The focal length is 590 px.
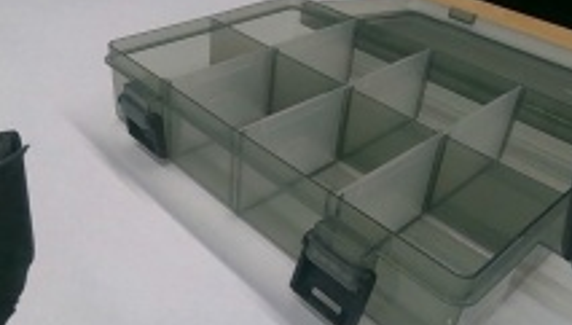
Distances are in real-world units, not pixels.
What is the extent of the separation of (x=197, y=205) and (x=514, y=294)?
12.6cm

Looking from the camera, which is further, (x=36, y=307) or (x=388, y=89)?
(x=388, y=89)

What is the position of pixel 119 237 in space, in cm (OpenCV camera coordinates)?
(-6.5, 2.9, 22.6)

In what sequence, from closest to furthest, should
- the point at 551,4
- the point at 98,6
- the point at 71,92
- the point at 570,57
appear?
1. the point at 71,92
2. the point at 570,57
3. the point at 98,6
4. the point at 551,4

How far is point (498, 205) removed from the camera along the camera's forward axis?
0.23m

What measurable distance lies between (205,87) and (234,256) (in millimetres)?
82

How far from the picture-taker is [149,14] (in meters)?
0.42

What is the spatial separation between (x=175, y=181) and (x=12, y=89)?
12.6 centimetres

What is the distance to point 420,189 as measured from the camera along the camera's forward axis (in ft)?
0.78

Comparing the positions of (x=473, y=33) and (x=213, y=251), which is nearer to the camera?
(x=213, y=251)

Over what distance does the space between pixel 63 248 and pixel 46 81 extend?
14.1 cm

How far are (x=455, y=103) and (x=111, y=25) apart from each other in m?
0.24

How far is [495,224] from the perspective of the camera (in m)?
0.23

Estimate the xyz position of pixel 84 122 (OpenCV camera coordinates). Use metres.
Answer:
(-0.103, -0.021, 0.291)

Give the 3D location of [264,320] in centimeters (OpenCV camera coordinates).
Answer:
(-0.8, 5.3, 20.0)

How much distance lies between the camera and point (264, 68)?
0.938ft

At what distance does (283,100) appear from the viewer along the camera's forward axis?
0.29 m

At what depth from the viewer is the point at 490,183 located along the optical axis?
22.3 centimetres

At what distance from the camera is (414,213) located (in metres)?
0.25

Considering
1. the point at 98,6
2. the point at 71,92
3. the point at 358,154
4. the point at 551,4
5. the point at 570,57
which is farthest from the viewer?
the point at 551,4

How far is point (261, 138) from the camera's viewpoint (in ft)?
0.76

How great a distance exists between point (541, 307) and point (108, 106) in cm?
22.0

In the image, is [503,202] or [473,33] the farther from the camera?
[473,33]
